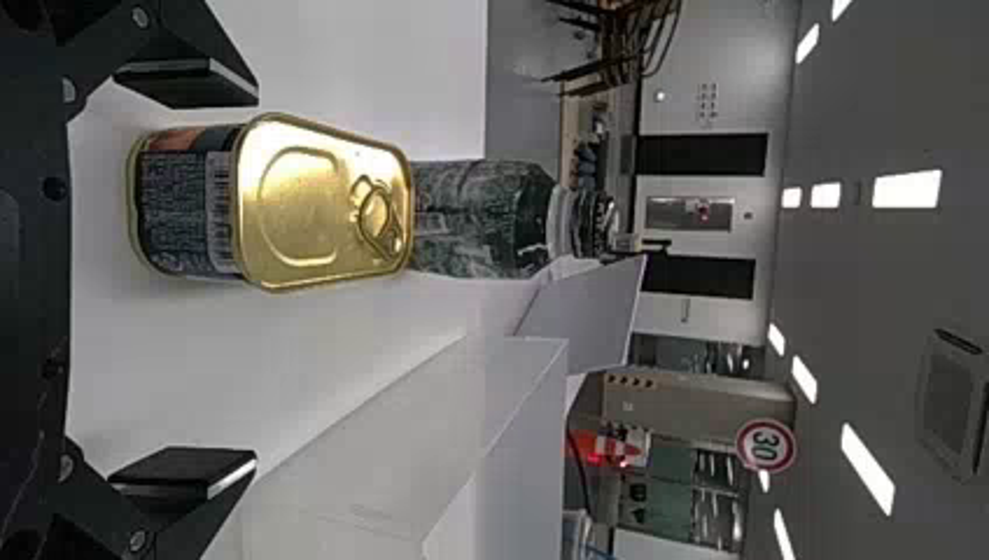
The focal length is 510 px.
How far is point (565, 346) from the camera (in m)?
0.41
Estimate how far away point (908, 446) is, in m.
3.79
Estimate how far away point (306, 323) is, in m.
0.26
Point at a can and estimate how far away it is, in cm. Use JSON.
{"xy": [274, 199], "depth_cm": 16.0}
